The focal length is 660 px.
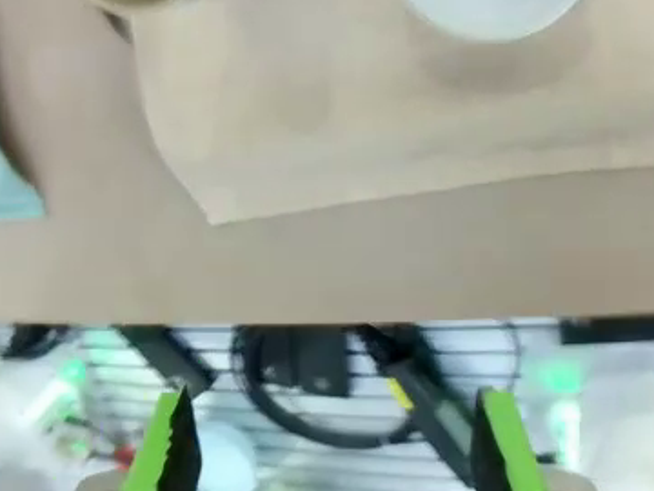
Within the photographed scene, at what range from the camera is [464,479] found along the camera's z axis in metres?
0.682

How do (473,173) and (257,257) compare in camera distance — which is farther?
(257,257)

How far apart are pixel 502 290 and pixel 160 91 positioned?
0.929 feet

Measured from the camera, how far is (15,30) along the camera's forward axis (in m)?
0.501

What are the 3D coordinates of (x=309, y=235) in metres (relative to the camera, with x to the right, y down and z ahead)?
(-0.013, -0.007, 0.497)

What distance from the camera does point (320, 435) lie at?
2.550 feet

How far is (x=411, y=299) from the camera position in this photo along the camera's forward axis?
1.610ft

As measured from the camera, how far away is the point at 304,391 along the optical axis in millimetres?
745

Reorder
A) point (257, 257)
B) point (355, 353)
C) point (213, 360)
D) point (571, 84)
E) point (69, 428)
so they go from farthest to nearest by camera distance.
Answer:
point (69, 428), point (213, 360), point (355, 353), point (257, 257), point (571, 84)

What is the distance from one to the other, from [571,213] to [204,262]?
29.3 centimetres

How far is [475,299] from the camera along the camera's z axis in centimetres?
47.3

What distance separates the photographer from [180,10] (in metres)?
0.434

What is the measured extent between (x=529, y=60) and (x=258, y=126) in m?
0.187

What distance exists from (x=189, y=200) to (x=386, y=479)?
1.502 ft

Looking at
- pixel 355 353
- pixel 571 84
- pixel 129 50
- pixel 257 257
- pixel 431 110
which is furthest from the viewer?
pixel 355 353

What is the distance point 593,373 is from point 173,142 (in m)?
0.453

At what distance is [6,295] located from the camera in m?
0.657

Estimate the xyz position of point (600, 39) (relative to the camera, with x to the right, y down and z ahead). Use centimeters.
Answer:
(16.2, -12.1, 35.5)

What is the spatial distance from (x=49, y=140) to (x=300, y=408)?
1.403 feet

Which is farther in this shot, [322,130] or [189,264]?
[189,264]

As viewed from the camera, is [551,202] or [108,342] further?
[108,342]

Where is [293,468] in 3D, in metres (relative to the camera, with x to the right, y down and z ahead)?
(-0.043, 0.290, 0.828)

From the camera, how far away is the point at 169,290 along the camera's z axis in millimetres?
568
